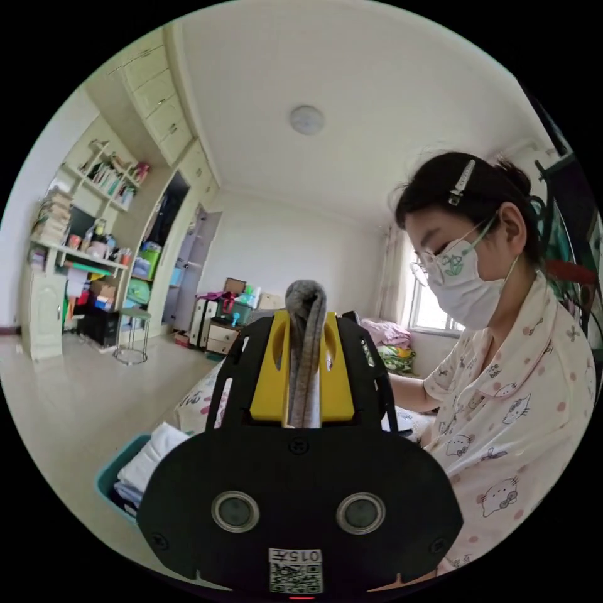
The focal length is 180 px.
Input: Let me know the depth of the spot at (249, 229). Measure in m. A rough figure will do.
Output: 4.12 m.
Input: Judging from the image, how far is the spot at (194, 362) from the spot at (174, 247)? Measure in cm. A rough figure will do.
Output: 240 cm.
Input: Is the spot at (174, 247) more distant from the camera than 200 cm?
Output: Yes.
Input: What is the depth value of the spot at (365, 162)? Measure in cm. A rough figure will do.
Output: 259 cm.
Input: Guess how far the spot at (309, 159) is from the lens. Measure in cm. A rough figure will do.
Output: 282 cm.
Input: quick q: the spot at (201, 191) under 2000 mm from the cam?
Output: No.
